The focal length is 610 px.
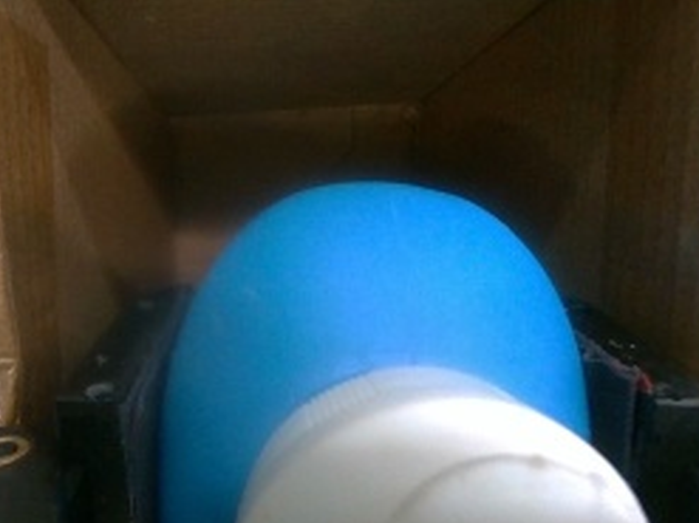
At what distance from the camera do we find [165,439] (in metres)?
0.08

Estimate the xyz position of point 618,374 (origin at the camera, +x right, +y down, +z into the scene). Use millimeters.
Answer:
(33, 14, 78)

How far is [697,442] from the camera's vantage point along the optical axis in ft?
0.24

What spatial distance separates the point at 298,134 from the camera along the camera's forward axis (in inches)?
9.08

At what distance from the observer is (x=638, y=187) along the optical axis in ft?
0.34

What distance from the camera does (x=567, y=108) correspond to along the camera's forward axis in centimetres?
11.4

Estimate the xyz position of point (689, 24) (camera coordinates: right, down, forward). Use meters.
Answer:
(0.046, -0.033, 0.090)

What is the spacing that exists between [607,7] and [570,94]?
0.01 m

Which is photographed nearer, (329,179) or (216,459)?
(216,459)

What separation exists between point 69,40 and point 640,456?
103 millimetres

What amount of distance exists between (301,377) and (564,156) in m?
0.06

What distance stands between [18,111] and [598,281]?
0.09 meters

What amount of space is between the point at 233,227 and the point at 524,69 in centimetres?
13.4

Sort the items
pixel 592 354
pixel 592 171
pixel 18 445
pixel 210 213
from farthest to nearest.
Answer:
1. pixel 210 213
2. pixel 592 171
3. pixel 592 354
4. pixel 18 445

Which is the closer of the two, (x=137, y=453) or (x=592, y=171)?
(x=137, y=453)

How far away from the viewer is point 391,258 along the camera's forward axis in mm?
78

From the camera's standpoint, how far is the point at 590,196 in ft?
0.38

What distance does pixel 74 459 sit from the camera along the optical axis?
0.07m

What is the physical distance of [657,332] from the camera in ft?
0.27

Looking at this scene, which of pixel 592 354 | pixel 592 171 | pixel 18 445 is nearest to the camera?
pixel 18 445

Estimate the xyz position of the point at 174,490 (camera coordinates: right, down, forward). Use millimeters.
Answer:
(-22, 29, 73)

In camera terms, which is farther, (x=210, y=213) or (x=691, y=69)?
(x=210, y=213)
